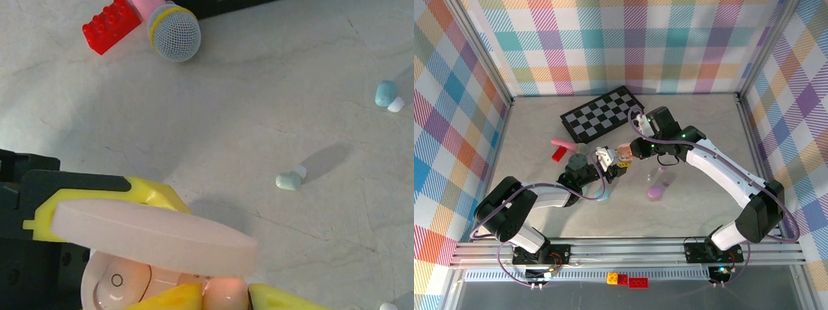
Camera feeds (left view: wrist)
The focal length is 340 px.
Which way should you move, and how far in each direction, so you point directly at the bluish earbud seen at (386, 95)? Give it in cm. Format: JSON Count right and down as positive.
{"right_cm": 13.1, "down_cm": -1.2}
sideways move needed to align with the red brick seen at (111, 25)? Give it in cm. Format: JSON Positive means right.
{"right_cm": -12.6}
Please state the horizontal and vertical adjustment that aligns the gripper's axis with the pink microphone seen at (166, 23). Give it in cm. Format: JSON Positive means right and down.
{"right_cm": -5.4, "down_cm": -6.3}
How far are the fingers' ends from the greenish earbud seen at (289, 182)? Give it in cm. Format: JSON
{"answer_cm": 20.2}
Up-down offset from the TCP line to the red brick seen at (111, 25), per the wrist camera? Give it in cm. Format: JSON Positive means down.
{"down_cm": -5.8}
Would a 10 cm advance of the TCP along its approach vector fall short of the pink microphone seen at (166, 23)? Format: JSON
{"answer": true}
